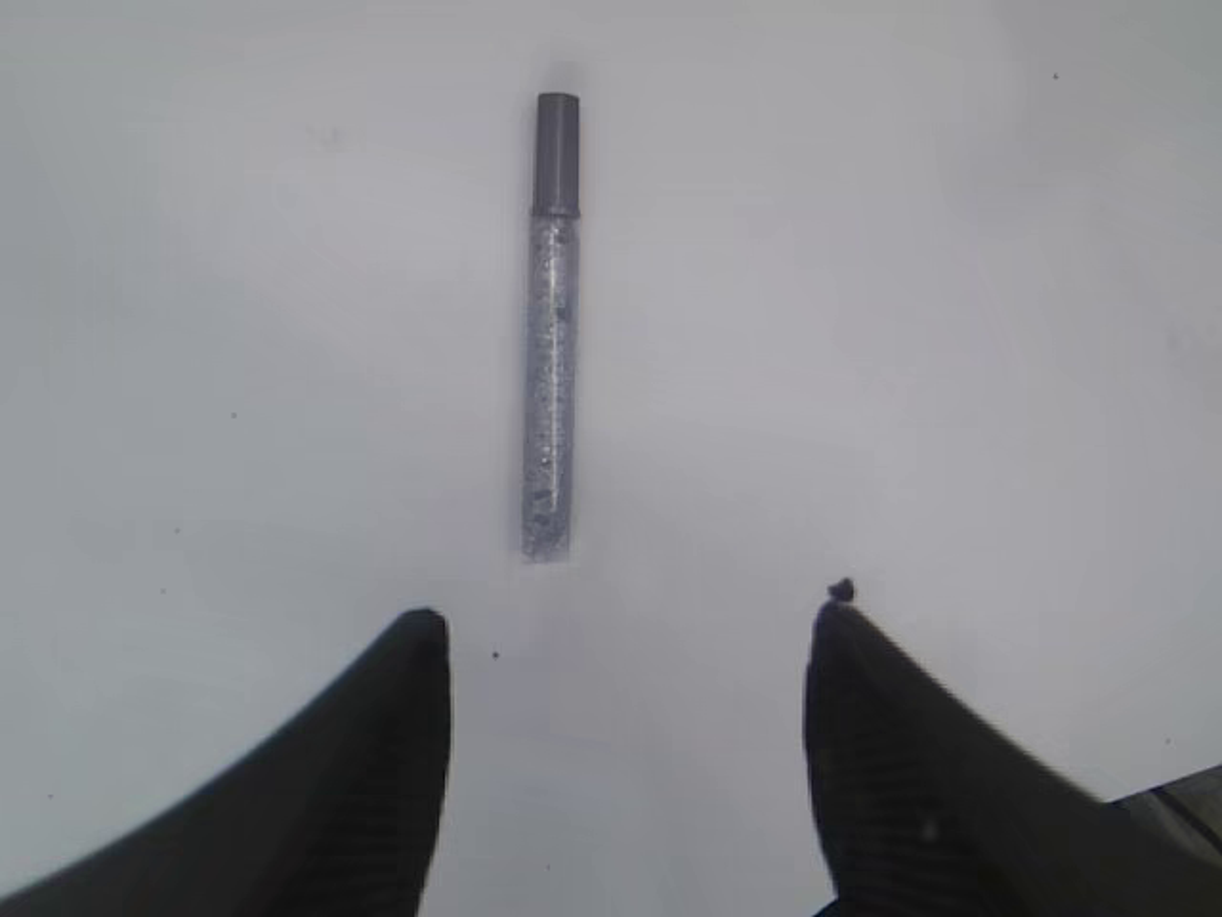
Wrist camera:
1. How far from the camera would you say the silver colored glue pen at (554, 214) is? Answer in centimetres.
About 25.6 cm.
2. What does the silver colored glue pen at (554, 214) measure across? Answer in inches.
It's about 0.5 in across.
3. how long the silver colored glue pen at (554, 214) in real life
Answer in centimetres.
About 12.8 cm, I think.
